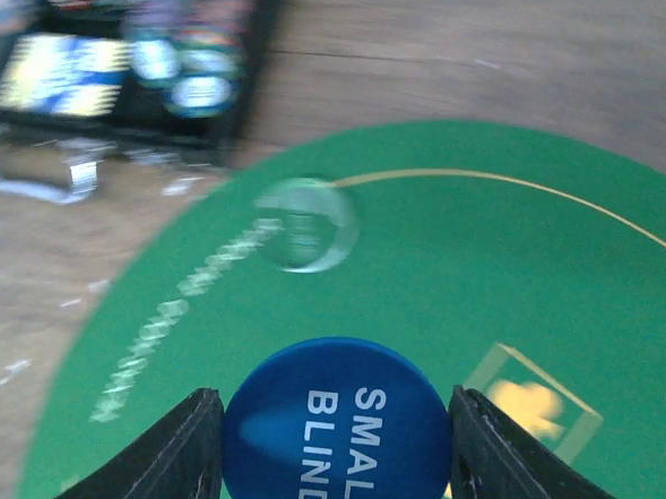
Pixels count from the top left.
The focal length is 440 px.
Query: Please tell me the depth of the spot at pixel (486,82) as seen from the camera. [inches] Leave out the unit.
Result: 11.4
Query: Please tell me the depth of the spot at pixel (394,89) as seen from the camera. [inches] Leave out the unit.
Result: 11.8
Query: Please tell me the depth of the spot at pixel (253,237) as seen from the camera. [inches] Leave out the unit.
Result: 11.3
Query: Please tell me the depth of the spot at pixel (258,164) as seen from the camera. [inches] Leave out the unit.
Result: 11.8
Query: Please tell me the depth of the spot at pixel (542,2) as seen from the camera. [inches] Leave out the unit.
Result: 11.8
